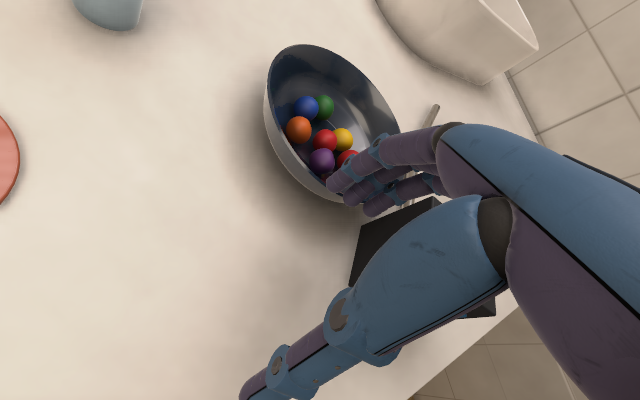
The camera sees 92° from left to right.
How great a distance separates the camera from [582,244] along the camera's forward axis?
0.060m

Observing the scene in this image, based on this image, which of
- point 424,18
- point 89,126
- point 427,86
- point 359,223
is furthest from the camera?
point 427,86

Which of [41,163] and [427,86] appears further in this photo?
[427,86]

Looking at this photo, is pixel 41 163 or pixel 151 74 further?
pixel 151 74

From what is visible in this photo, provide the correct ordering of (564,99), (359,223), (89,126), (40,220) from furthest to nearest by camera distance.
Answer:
1. (564,99)
2. (359,223)
3. (89,126)
4. (40,220)

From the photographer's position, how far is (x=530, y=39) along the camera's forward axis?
748 mm

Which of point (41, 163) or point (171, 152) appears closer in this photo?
point (41, 163)

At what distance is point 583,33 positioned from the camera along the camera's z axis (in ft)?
2.742

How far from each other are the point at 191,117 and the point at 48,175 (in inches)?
4.10

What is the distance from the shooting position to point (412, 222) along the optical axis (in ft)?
0.306

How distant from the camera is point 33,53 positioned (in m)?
0.200

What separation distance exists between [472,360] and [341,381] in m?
1.107

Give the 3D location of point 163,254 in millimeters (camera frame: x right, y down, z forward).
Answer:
(-103, 36, 204)

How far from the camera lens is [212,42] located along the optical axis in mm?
295

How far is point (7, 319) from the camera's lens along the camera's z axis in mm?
152

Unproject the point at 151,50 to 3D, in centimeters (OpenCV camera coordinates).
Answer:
(-13.8, -12.2, 25.3)

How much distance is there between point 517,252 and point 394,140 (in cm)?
10.1

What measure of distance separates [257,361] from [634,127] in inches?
41.05

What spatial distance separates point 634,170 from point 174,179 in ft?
3.463

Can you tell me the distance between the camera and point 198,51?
0.281 m

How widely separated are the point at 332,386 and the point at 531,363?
1052 mm

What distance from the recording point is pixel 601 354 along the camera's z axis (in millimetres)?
54

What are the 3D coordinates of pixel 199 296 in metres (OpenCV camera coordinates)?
(-0.081, 0.065, 0.209)
